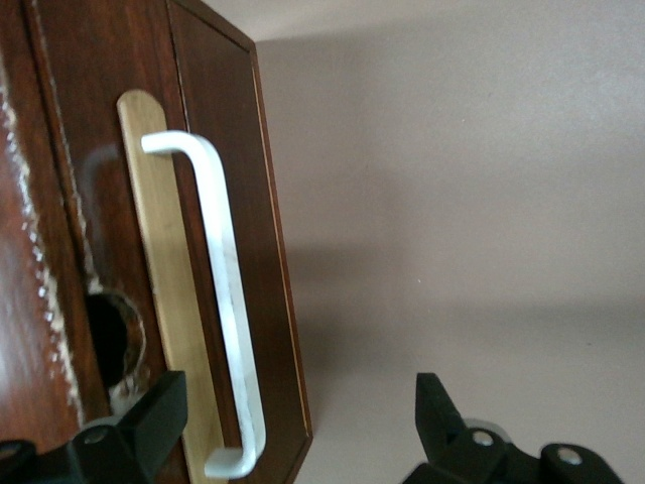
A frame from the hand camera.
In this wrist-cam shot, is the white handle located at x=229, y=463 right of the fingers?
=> No
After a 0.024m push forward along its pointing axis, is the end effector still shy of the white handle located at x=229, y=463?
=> No
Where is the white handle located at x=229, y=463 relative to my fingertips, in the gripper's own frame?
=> 0.035m left, 0.040m down and 0.013m forward
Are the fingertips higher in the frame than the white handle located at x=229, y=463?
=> Yes
